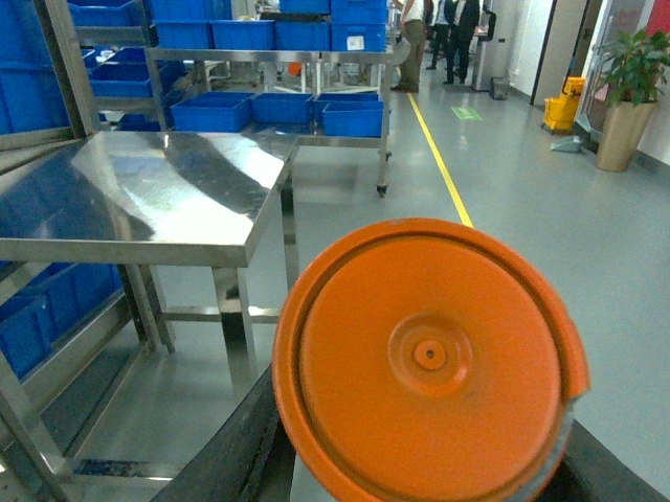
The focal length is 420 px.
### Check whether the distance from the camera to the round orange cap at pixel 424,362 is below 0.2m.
yes

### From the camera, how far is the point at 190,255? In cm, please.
60.1cm

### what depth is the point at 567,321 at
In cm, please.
6.5cm

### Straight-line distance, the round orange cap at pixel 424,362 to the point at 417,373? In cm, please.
0.2cm

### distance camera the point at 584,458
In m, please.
0.065m

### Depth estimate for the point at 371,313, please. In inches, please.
2.6in

